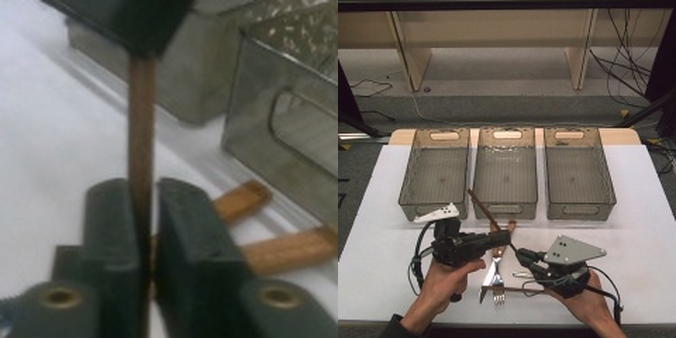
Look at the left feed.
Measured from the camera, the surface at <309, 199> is 0.266 meters away.
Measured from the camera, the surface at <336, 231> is 0.246 meters away.
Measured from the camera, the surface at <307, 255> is 0.236 meters away.
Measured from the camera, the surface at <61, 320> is 0.062 meters away.
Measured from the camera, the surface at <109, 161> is 0.293 meters away.
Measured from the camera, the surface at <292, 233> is 0.262 meters away.
